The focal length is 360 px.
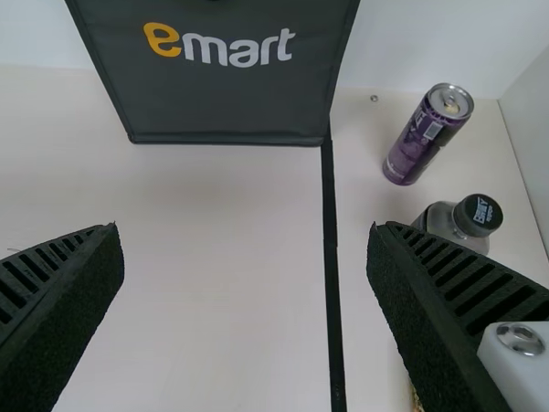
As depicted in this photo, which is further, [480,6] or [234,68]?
[480,6]

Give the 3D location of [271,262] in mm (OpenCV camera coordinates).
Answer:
(-4, 74, 470)

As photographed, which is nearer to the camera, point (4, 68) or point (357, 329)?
point (357, 329)

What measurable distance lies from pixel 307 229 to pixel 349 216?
0.065 meters

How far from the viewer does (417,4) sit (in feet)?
1.602

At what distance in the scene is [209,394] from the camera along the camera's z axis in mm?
395

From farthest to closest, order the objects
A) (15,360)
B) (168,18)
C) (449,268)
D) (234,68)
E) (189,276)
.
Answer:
(189,276)
(234,68)
(168,18)
(449,268)
(15,360)

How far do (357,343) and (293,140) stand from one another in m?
0.295

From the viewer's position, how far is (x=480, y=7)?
1.612 feet

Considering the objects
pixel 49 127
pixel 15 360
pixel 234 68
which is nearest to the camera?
pixel 15 360

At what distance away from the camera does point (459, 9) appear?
19.47 inches

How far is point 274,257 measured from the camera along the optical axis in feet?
1.552

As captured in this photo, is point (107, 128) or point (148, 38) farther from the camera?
point (107, 128)

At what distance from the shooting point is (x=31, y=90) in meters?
0.566

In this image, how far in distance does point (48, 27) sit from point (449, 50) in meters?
0.606

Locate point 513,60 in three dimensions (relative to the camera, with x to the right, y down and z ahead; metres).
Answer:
(0.378, -0.229, 0.566)

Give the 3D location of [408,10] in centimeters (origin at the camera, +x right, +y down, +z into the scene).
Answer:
(18.6, -27.0, 49.6)

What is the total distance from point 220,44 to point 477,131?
464 mm

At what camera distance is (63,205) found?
0.483 m

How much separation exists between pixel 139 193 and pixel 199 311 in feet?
0.614

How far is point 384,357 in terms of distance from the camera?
0.428 meters

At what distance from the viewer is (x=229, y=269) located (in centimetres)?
46.1

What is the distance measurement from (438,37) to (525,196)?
10.89 inches
